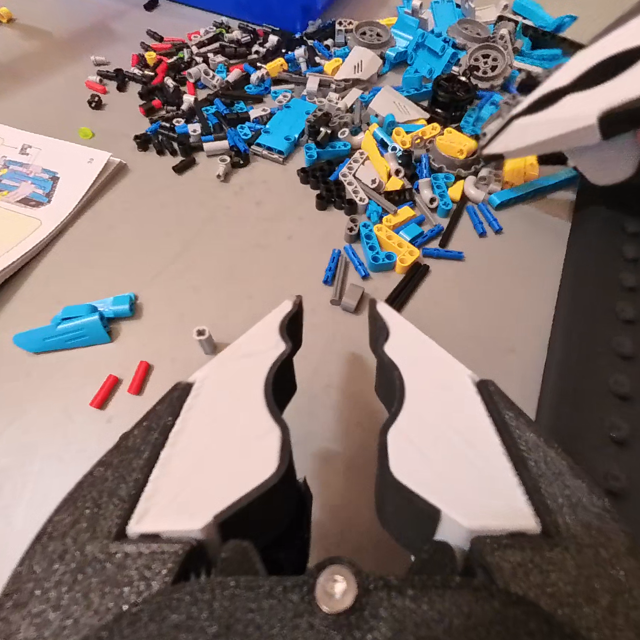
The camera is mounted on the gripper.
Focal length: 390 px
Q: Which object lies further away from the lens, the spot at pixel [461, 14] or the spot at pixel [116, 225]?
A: spot at pixel [461, 14]
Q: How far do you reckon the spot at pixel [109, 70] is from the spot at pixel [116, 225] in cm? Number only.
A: 15.3
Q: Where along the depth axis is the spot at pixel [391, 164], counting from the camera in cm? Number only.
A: 25.5
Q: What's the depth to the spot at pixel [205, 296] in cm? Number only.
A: 20.8
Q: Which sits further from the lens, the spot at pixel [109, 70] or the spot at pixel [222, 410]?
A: spot at pixel [109, 70]
